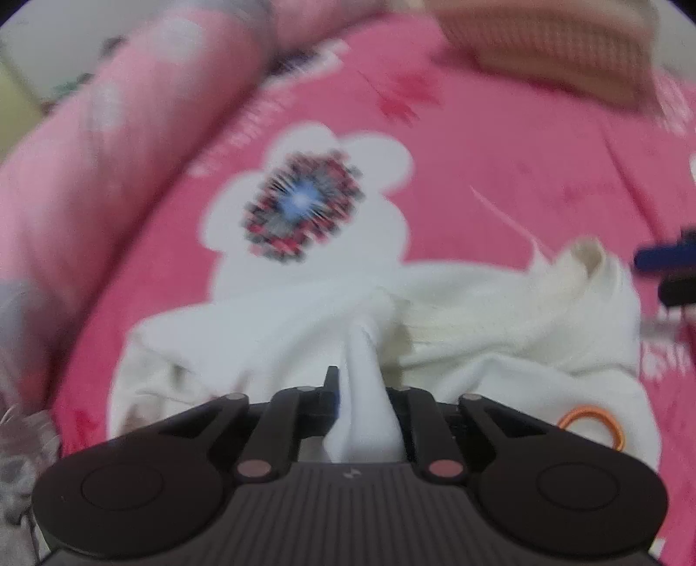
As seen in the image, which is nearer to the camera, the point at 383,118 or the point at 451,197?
the point at 451,197

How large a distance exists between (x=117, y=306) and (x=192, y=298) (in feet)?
0.494

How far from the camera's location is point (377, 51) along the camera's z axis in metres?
0.477

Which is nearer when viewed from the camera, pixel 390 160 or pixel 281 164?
pixel 390 160

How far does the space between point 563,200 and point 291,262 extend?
0.240 m

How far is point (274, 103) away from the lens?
1.529 feet

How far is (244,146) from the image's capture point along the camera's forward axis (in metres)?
0.414

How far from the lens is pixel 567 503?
0.140 feet

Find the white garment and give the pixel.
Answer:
[479, 331]

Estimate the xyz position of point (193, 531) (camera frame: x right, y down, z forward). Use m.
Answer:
(-0.027, 0.041, 0.041)

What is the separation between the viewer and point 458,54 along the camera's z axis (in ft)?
1.287

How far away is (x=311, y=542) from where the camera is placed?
0.042 meters

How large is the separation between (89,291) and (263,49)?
532 mm

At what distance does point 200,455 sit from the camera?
6.3 cm

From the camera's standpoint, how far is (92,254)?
341mm

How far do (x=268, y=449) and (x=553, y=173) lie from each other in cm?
30.4

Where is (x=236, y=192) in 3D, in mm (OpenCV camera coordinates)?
(-137, -127, 360)

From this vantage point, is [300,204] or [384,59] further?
[384,59]
